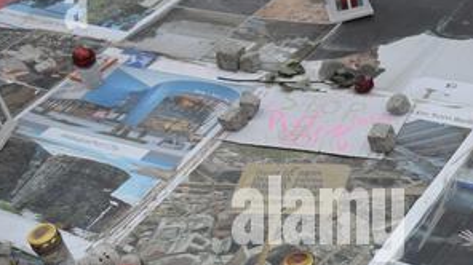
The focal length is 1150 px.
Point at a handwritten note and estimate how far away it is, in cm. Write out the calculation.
Position in the image: (317, 122)
Edges: (229, 134), (405, 120)
Size in the image = √((405 - 229)² + (134 - 120)²) = 177 px
Actual size ≈ 36.2 cm
Depth = focal length × actual size / size in the image = 1150 × 36.2 / 177 = 235.2 cm
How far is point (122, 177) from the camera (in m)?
2.307
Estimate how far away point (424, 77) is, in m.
2.426
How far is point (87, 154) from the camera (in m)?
2.376
